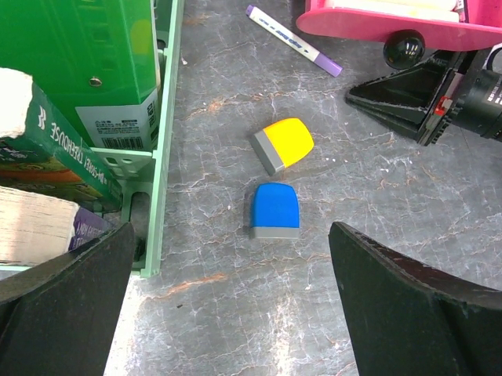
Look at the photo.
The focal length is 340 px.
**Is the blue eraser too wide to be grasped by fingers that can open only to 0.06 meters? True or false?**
false

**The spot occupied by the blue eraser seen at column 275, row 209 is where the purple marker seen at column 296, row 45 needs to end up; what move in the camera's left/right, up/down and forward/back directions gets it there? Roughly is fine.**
0.03 meters to the left; 0.18 meters down; 0.06 meters back

